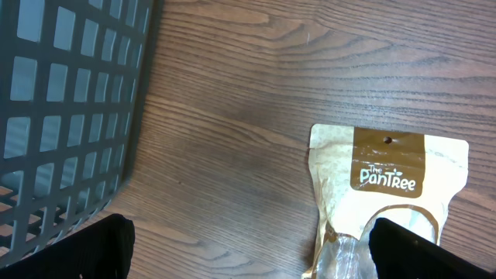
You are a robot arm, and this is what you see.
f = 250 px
end effector tip to the brown PanTree pouch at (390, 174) distance ... 0.205 m
